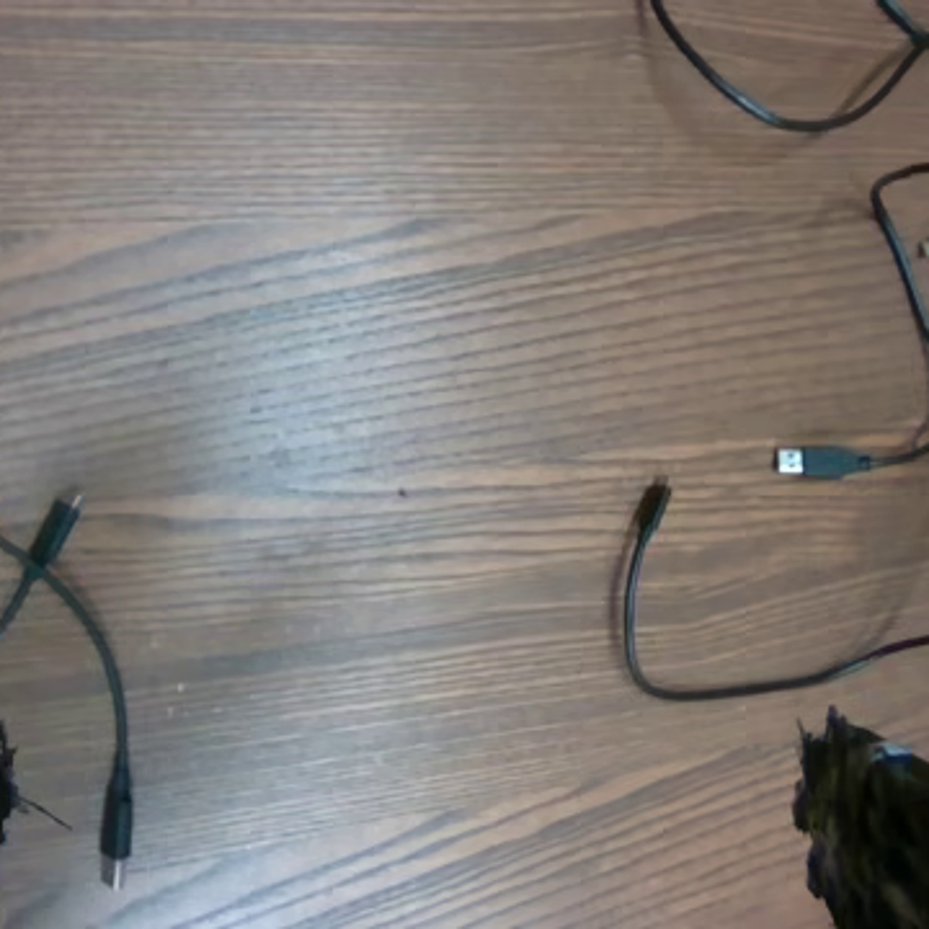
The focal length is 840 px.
[request] In order to align with the small plug at (832,463), should the arm translate left or right?
[reply] right
[request] find the forward offset of the small plug at (832,463) from the fingertips along the tool axis
Roughly is fine.
[reply] ~34 cm
